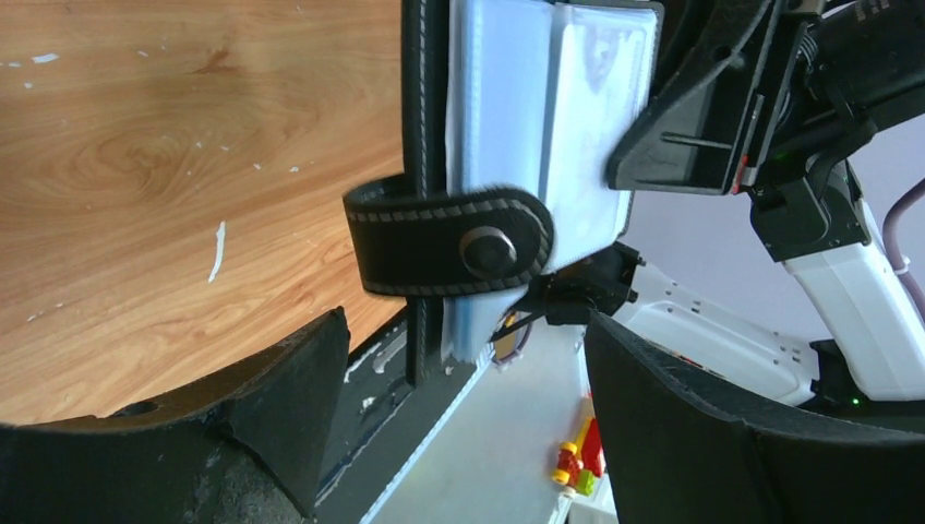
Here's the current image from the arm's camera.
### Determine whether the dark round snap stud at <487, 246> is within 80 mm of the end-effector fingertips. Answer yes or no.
Yes.

